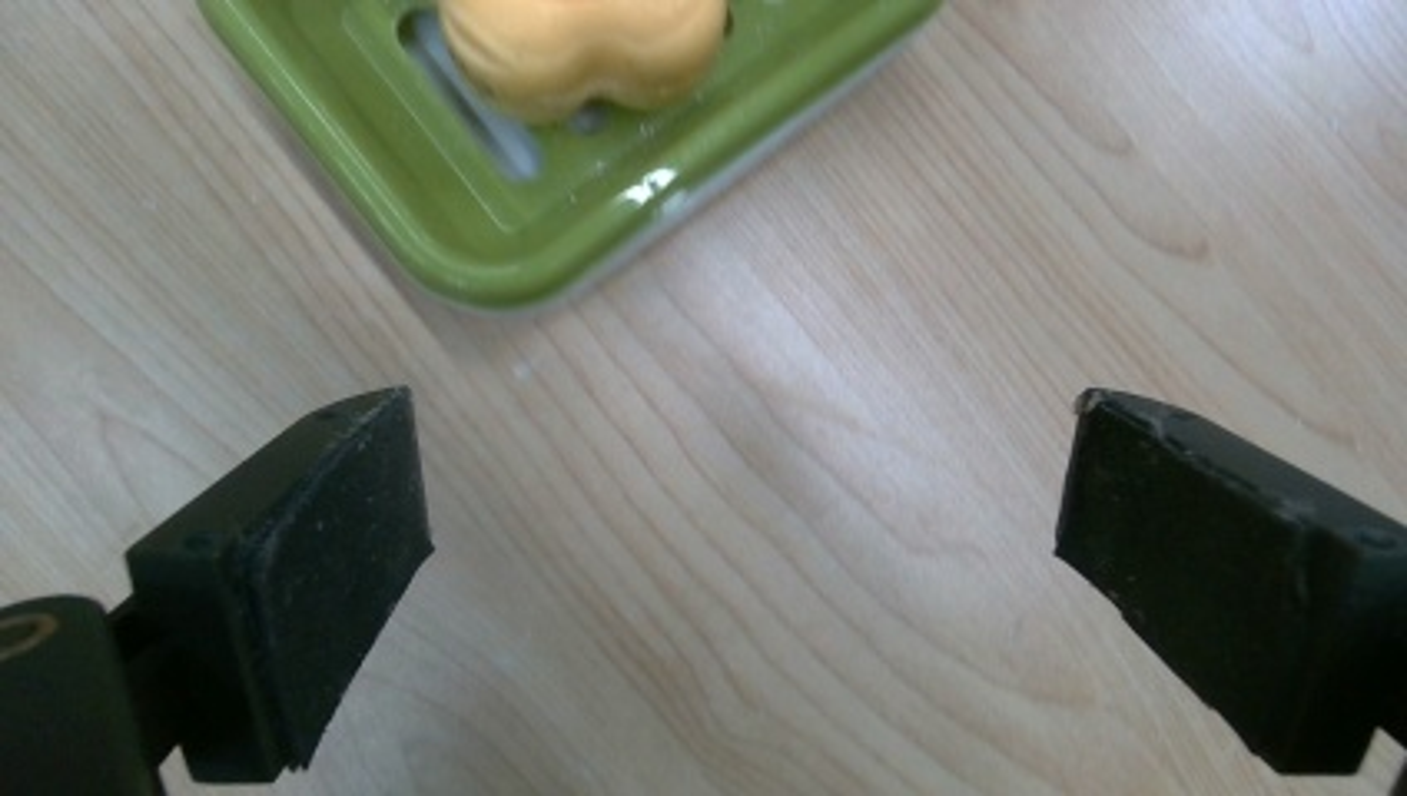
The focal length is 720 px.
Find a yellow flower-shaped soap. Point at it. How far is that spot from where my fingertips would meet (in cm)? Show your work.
Where the fingertips would meet: pixel (759, 439), depth ~ 11.2 cm
Yellow flower-shaped soap: pixel (555, 54), depth ~ 13.5 cm
Ahead = object depth - fingertip depth = 13.5 - 11.2 = 2.3 cm
Right of the fingertips ~ -3.6 cm
Down from the fingertips ~ -7.1 cm
Total distance = sqrt(ahead**2 + right**2 + down**2) = sqrt(2.3**2 + (-3.6)**2 + (-7.1)**2) = 8.3 cm
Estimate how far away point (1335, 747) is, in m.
0.06
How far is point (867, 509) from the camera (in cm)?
17.0
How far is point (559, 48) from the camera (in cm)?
13.4
